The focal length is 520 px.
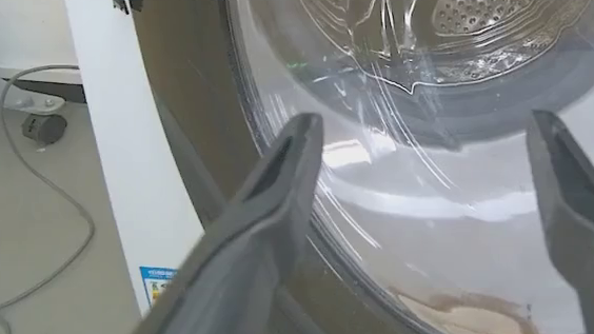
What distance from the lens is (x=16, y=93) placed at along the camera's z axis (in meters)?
1.101

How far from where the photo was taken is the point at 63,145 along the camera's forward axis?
106.7 cm

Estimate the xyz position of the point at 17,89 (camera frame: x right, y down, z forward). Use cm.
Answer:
(-51.8, -15.3, 110.6)

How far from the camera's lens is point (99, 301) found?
2.538ft

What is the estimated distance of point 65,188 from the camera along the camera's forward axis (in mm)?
967

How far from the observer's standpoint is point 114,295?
30.66 inches

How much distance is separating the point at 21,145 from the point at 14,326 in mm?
422

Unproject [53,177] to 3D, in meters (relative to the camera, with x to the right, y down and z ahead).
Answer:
(-0.400, 0.012, 0.993)

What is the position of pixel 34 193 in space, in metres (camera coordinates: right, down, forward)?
(-0.415, 0.037, 0.965)

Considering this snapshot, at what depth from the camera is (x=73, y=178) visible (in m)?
0.989

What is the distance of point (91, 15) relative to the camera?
1.445 feet

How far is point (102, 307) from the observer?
0.768 metres

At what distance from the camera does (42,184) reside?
0.981m
